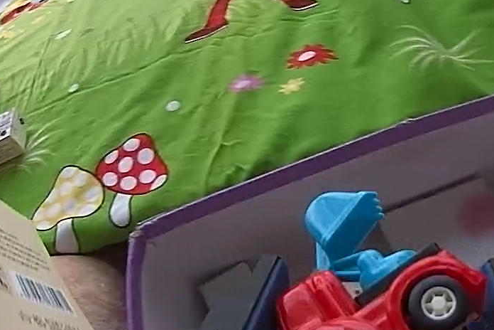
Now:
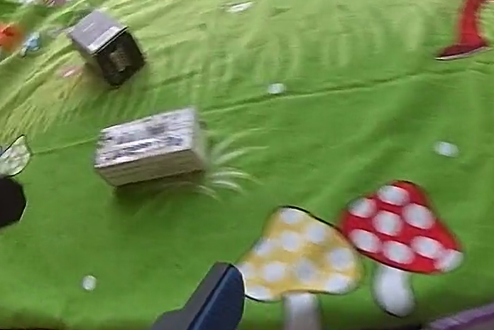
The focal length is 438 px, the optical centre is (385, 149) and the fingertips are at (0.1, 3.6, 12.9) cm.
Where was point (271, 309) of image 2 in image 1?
[48, 235]
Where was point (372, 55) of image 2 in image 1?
[141, 51]
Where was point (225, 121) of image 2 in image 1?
[40, 118]
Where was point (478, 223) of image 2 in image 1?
[184, 153]
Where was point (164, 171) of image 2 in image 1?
out of view
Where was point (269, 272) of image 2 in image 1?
[51, 211]
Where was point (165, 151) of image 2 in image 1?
out of view
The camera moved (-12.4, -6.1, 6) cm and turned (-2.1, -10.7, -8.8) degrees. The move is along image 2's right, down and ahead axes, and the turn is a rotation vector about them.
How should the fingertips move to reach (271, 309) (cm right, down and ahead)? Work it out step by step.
Match in image 1: (48, 235)
Lens distortion: noticeable, but triangulation still works here
With the camera's turn undone = (48, 235) rotated by (2.1, 10.7, 8.8) degrees = (157, 169)
Parallax in y = 169 - 309 = -140 px
Pixels from centre = 169 - 149 = 20 px
Depth = (focal length × move down - pixels from centre × move ahead) / parallax = (438 × (-6.1) - 20 × 6) / (-140) = (-2671.8 - 120) / (-140) = -2791.8 / (-140) = 19.9 cm
Right of the camera ≈ -5.6 cm
Down from the camera ≈ 7.8 cm
From the fingertips = (right, down, depth) - fingertips = (-5.6, 7.8, 19.9) - (0.1, 3.6, 12.9) = (-5.7, 4.2, 7.0) cm
Is that point where the fingertips would close? no
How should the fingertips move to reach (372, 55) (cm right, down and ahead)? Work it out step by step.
Match in image 1: (141, 51)
Lens distortion: too large to triangulate
Depth ≈ 30.3 cm
Right of the camera = (x - centre x) × depth / focal length = (372 - 385) × 30.3 / 438 = -0.9 cm
Down from the camera = (y - centre y) × depth / focal length = (55 - 149) × 30.3 / 438 = -6.5 cm
From the fingertips = (right, down, depth) - fingertips = (-0.9, -6.5, 30.3) - (0.1, 3.6, 12.9) = (-1.0, -10.1, 17.4) cm
Is that point where the fingertips would close? no
